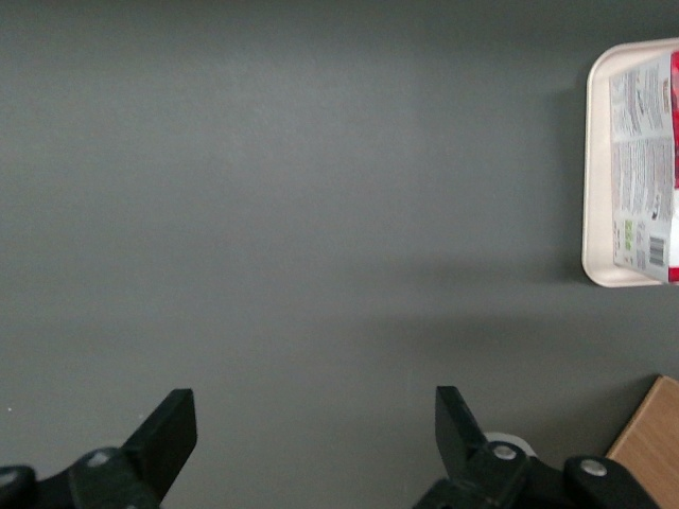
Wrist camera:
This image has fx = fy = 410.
Prompt: How far apart, point to point, are the box near (x=647, y=170) and the surface at (x=512, y=374)?
[a] 61.3 centimetres
[b] 19.0 centimetres
[c] 41.5 centimetres
[d] 28.1 centimetres
Response: [d]

Prompt: Distance of the surface at (x=258, y=446) from the lens?
[a] 58.3 centimetres
[b] 93.7 centimetres
[c] 150.6 centimetres
[d] 242.0 centimetres
Response: [a]

Prompt: How far is the box near (x=647, y=170) from me, looking through this camera?
[a] 41.8 centimetres
[b] 104.5 centimetres
[c] 66.1 centimetres
Response: [a]

Prompt: What distance separates the surface at (x=351, y=171) from the surface at (x=574, y=459)?
[a] 42.5 centimetres
[b] 9.2 centimetres
[c] 19.8 centimetres
Response: [a]

Prompt: What is the distance between the camera and the surface at (x=574, y=459)?
[a] 4.7 centimetres
[b] 20.3 centimetres
[c] 9.8 centimetres
[d] 42.4 centimetres
Response: [c]

Prompt: Say the depth of the surface at (x=266, y=332).
[a] 119.4 centimetres
[b] 54.4 centimetres
Response: [b]

Prompt: How much distance separates the camera from the surface at (x=206, y=431)?
[a] 58.4 centimetres
[b] 12.9 centimetres
[c] 27.4 centimetres
[d] 6.0 centimetres
Response: [a]

